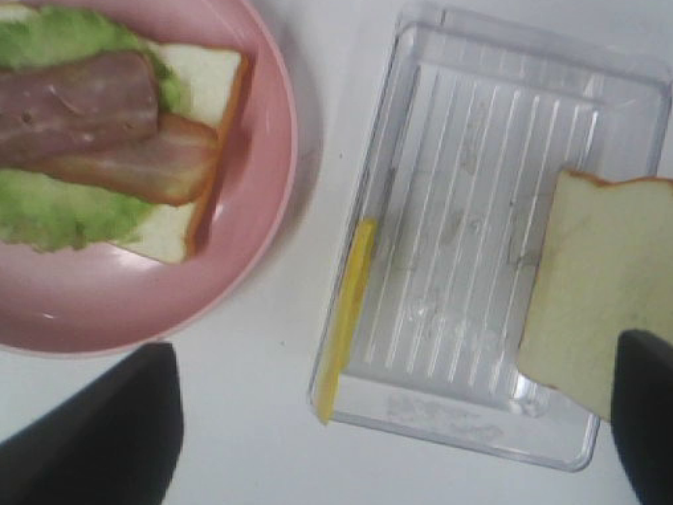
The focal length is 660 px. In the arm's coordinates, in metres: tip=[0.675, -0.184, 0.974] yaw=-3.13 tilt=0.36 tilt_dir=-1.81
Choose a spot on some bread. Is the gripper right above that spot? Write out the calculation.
Bread: pixel (667, 257)
Where the gripper would land: (349, 281)
Offset right in the image ≈ 0.118 m
Offset up in the image ≈ 0.012 m
Image right, in the arm's axes = (cos(yaw), sin(yaw)) = (cos(-3.13), sin(-3.13)) = (-1.000, -0.012)
Image up, in the arm's axes = (-sin(yaw), cos(yaw)) = (0.012, -1.000)
Move = offset right * image right + offset up * image up = 0.118 * (-1.000, -0.012) + 0.012 * (0.012, -1.000) = (-0.118, -0.013) m
New position = tip + move = (0.675, -0.184) + (-0.118, -0.013) = (0.557, -0.197) m
Distance to move = sqrt((-0.118)^2 + (-0.013)^2) = 0.119 m
Lined up (within 0.02 m)? 0.119 >= 0.02, so no
